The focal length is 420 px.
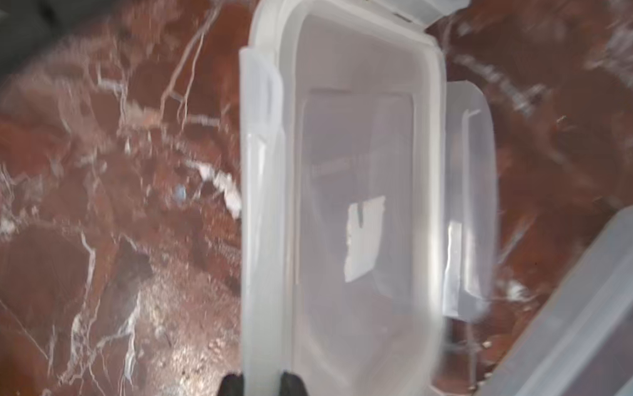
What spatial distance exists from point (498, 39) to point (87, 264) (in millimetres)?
320

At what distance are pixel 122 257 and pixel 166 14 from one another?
178 mm

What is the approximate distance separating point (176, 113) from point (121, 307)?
136 millimetres

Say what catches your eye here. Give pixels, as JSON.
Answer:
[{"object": "clear lid", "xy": [360, 177]}]

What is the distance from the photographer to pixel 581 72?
0.278 meters

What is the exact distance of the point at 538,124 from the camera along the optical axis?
27.7 cm

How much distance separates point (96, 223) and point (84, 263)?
2.8 centimetres

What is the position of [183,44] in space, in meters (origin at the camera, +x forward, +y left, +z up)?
(0.306, 0.104, 0.110)

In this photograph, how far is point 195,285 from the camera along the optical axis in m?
0.288

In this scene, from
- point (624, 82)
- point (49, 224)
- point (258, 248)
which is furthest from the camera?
point (49, 224)

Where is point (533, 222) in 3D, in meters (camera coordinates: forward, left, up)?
(0.273, -0.125, -0.011)

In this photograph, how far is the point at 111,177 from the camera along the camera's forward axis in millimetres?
303

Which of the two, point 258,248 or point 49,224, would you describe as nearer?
point 258,248

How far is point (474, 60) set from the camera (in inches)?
11.20

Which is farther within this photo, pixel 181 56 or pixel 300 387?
pixel 181 56

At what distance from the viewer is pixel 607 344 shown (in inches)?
10.41

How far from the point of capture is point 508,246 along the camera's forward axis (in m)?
0.273

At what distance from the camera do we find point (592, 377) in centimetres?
26.4
